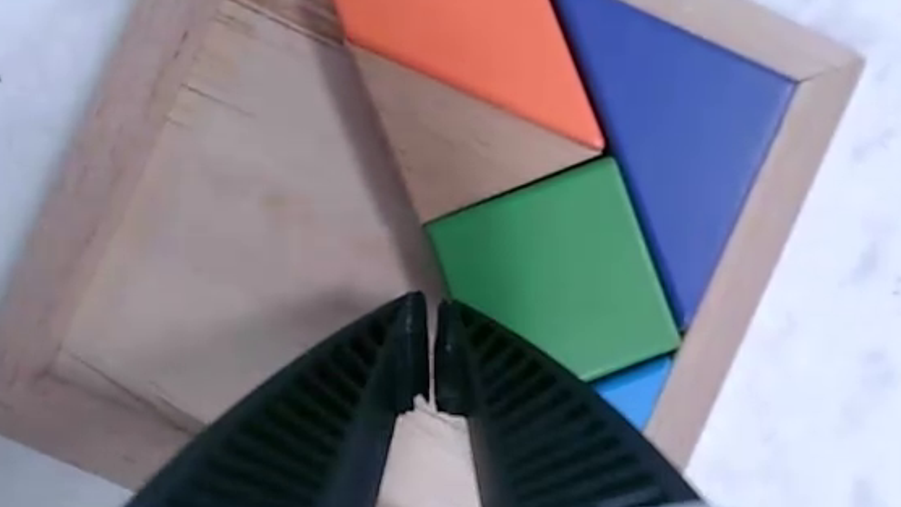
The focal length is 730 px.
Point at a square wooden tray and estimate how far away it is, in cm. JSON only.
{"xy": [122, 148], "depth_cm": 13.0}
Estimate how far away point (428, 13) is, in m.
0.13
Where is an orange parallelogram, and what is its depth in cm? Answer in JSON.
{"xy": [435, 0], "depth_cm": 12.7}
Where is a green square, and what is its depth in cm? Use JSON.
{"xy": [558, 266], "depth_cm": 12.8}
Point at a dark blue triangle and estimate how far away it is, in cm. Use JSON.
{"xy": [681, 130], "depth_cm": 12.8}
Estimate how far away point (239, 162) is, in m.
0.13
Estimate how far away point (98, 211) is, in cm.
13.1
